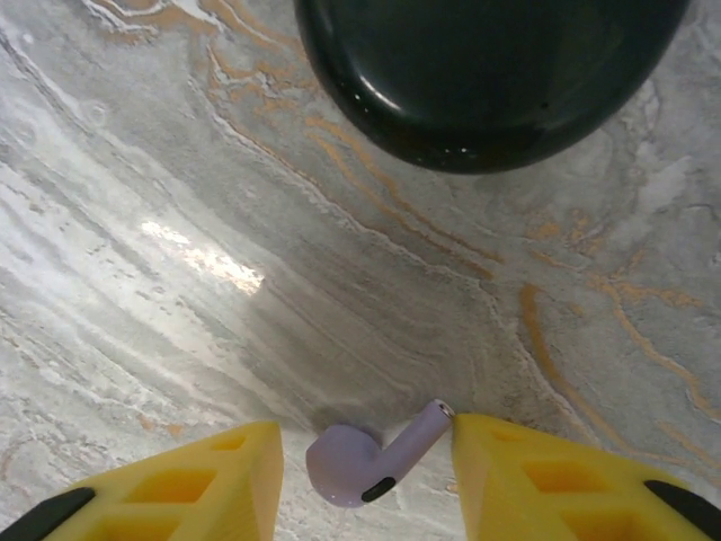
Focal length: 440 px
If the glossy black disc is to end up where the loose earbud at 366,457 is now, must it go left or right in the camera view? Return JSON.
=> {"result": "left"}
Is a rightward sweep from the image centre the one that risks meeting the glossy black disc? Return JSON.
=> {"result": "yes"}
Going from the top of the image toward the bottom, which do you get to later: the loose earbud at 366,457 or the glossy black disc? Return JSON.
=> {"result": "the loose earbud"}
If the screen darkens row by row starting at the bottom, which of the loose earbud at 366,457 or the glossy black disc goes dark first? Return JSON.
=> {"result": "the loose earbud"}
